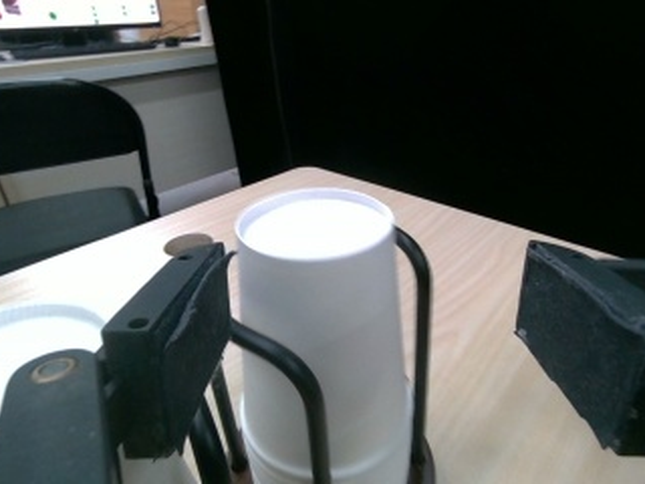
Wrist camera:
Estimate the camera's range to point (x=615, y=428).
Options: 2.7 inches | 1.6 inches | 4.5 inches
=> 2.7 inches
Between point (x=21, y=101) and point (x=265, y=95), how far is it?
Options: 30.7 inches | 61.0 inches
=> 30.7 inches
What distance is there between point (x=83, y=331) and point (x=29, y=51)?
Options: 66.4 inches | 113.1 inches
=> 66.4 inches
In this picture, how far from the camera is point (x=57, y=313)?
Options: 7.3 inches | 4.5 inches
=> 4.5 inches
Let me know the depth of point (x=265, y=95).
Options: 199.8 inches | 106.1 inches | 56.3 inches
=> 56.3 inches
